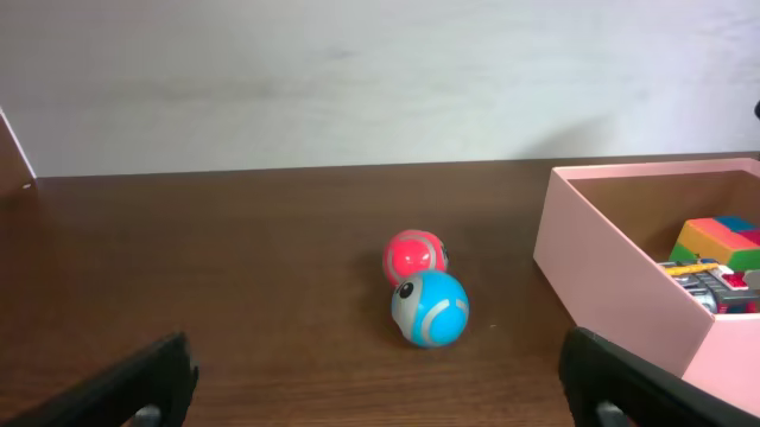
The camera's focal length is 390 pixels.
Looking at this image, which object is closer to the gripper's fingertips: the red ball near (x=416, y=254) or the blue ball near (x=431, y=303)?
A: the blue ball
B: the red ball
A
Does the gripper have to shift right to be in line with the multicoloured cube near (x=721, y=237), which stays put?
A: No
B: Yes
B
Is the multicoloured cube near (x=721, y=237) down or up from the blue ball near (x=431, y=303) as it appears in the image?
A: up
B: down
A
